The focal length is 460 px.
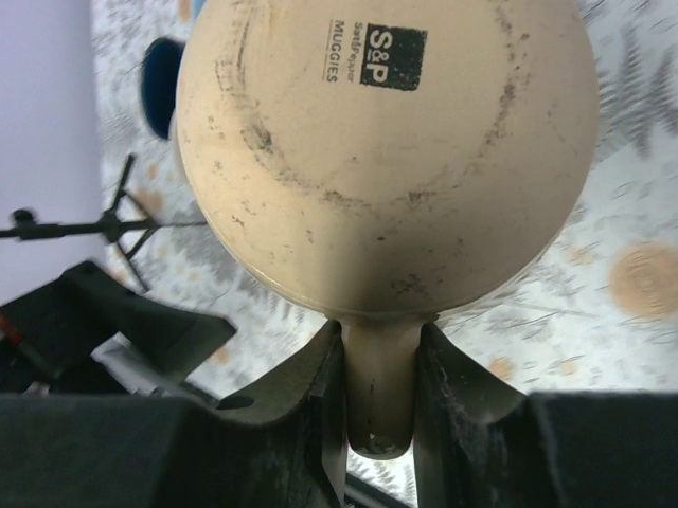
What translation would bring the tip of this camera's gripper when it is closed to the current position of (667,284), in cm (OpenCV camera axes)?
(17.8, -0.2, 9.9)

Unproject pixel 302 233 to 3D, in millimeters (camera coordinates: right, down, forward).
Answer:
(-7, -4, 87)

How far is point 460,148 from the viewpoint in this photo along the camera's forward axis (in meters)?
0.08

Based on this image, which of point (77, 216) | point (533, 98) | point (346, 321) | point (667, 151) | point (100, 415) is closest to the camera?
point (100, 415)

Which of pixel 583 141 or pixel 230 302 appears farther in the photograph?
pixel 230 302

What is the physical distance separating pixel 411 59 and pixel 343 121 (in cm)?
1.6

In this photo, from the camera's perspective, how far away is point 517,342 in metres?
0.32

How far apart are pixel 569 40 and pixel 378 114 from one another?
39mm

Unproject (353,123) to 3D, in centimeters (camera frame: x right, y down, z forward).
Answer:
(0.3, -2.3, 8.0)

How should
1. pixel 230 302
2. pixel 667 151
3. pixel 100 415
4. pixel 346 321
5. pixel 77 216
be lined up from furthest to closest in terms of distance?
pixel 77 216 > pixel 230 302 > pixel 667 151 > pixel 346 321 > pixel 100 415

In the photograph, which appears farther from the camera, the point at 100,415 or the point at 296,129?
the point at 296,129

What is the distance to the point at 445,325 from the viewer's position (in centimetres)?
11.8

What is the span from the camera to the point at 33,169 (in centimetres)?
71.5

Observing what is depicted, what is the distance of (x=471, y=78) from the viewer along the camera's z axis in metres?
0.08

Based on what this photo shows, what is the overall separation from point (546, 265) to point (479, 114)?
0.25 metres

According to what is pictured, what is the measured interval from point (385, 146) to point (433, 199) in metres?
0.01

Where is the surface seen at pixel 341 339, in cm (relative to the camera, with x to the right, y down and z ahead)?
(0.1, 2.2, 11.9)

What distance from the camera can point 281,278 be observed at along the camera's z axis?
9.2cm

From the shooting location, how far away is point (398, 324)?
99 millimetres

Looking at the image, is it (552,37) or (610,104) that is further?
(610,104)

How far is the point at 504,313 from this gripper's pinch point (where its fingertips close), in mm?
201

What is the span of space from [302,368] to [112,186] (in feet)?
2.30

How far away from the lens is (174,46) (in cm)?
40.4

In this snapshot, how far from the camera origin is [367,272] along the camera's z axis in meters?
0.09

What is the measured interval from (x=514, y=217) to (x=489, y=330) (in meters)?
0.27

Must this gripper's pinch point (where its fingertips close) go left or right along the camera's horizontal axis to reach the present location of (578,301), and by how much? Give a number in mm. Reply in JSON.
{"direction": "right", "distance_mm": 142}

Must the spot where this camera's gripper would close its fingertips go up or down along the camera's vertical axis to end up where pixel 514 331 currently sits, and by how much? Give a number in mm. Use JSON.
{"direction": "down", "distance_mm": 35}
